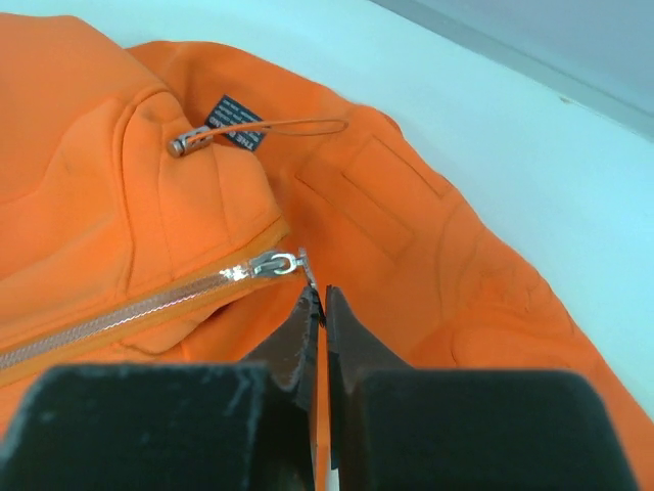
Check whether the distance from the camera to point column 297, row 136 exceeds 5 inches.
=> Yes.
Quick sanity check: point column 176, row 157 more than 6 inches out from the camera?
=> Yes.
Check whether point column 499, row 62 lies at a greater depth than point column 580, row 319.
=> Yes.
